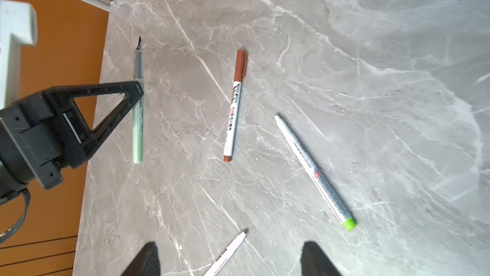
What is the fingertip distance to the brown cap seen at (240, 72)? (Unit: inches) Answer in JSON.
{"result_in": 10.9}
